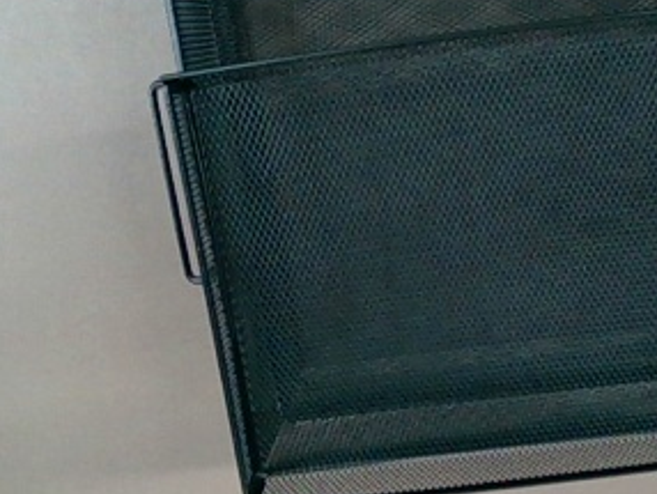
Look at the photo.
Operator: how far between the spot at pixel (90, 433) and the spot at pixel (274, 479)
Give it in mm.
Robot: 195
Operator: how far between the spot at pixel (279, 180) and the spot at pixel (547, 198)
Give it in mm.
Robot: 157
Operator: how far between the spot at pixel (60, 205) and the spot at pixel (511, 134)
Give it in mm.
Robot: 270
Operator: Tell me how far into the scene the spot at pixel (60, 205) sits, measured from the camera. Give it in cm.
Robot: 54.7
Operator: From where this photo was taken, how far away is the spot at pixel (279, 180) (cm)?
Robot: 52.0
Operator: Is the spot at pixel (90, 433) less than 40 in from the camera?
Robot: yes
